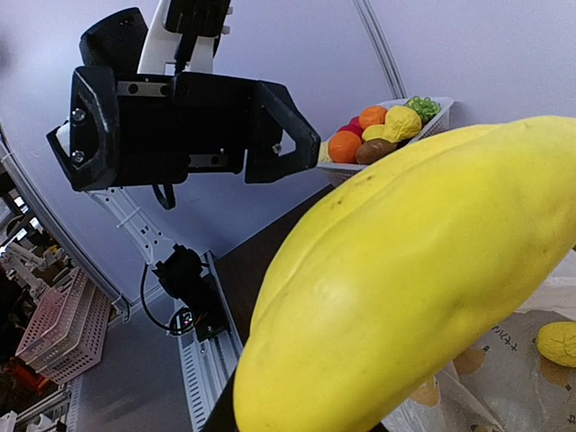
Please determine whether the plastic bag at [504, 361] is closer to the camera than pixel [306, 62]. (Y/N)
Y
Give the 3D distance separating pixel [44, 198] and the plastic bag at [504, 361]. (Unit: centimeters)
92.4 cm
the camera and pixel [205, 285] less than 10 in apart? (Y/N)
N
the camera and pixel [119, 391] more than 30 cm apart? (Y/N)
Y
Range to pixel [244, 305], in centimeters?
56.3 cm
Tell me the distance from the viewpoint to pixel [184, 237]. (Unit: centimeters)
75.3 cm
